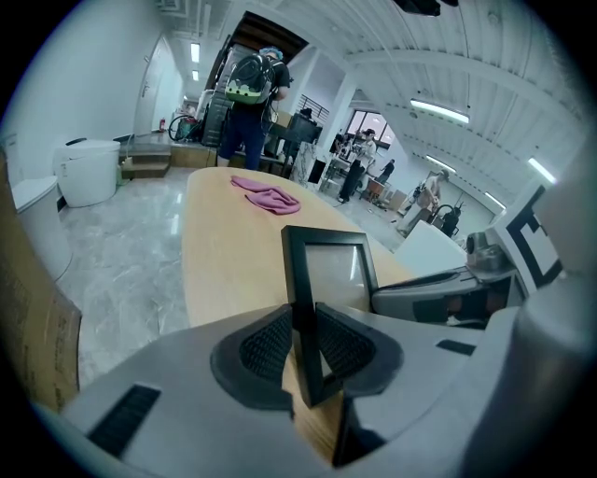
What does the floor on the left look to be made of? It looks like shiny, marble-patterned tile.
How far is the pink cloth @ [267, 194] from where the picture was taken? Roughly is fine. The photo places the pink cloth @ [267, 194] at a depth of 36 cm.
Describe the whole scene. A wide fisheye view shows a gripper with black textured fingers around a dark frame, with a light wooden table stretching out ahead and a pink cloth lying on it. A person wearing a backpack stands beyond the table, and more people and equipment are further back. The room has a white beamed ceiling with strip lights, and white toilet-like fixtures stand on the left.
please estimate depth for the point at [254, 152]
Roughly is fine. Looking through the camera, the point at [254, 152] is about 118 cm away.
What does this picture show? A gripper holds a dark-framed object above a light wooden table in a large indoor room with people in the background.
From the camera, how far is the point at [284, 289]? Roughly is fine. Relative to the camera, the point at [284, 289] sits at a depth of 17 cm.
